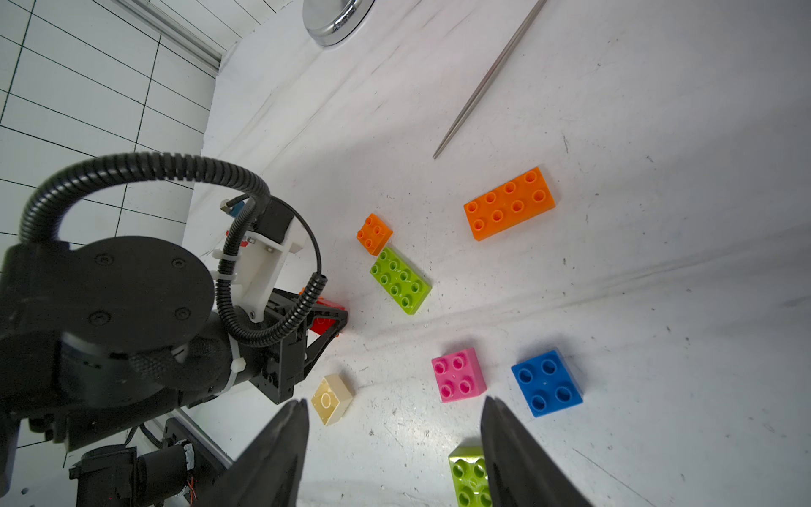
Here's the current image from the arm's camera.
Input: What's the z-distance of the pink square plastic brick at (460, 379) from the camera? Roughly is fine.
Output: 22 cm.
Input: Looking at the image, how far left or right of the fingertips is the pink square plastic brick at (460, 379)? Roughly is fine.
Output: Right 5 cm.
